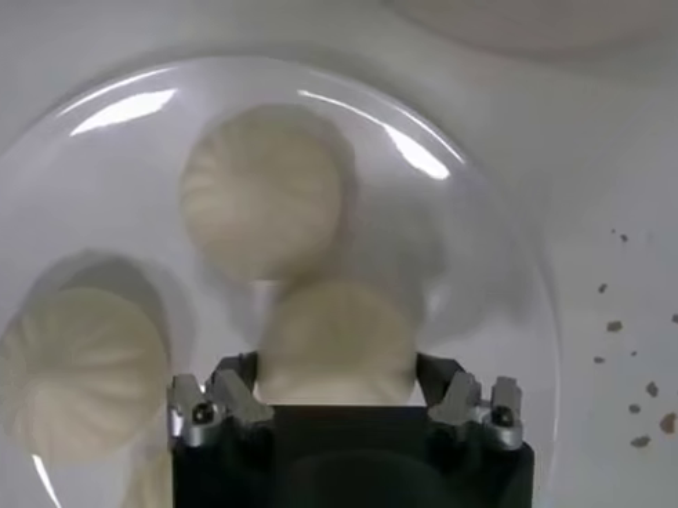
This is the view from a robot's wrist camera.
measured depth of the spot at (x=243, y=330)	239 mm
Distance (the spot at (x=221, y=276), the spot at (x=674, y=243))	256 mm
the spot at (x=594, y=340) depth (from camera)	259 mm
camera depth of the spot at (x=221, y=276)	239 mm
